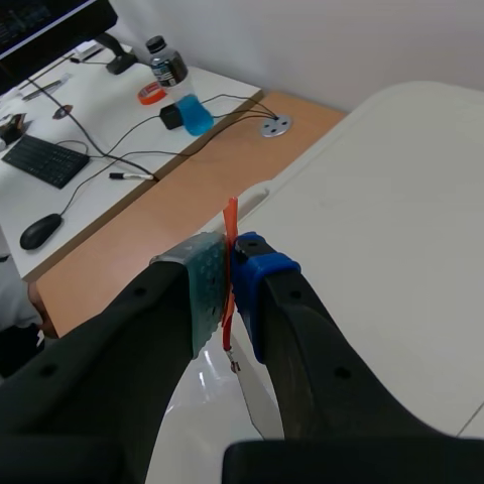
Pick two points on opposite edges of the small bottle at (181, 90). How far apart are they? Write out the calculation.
Real size ≈ 22.5 cm
Edge pixels: (152, 38), (205, 132)
Size in pixels = √((205 - 152)² + (132 - 38)²) = 108 px
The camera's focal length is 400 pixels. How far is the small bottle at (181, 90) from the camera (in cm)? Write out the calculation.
Depth = focal length · real size / size in pixels = 400 · 22.5 / 108 = 83.3 cm
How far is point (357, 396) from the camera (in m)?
0.061
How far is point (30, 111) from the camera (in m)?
1.394
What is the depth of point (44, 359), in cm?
6.6
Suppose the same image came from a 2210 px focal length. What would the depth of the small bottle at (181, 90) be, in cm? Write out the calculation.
Depth = focal length · real size / size in pixels = 2210 · 22.5 / 108 = 460.4 cm
